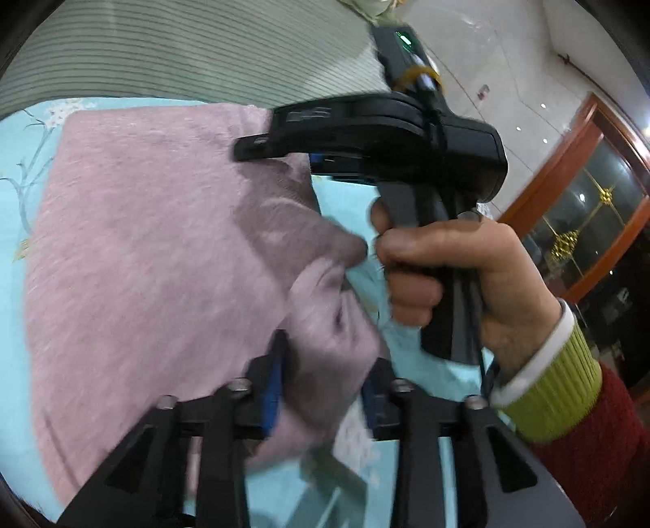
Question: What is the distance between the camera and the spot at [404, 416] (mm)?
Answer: 62 millimetres

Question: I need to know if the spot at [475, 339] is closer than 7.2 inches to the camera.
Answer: yes

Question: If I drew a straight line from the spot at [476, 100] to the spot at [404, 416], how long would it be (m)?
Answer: 1.508 metres

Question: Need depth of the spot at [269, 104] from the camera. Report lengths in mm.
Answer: 368 millimetres

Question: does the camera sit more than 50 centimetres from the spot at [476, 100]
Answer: yes

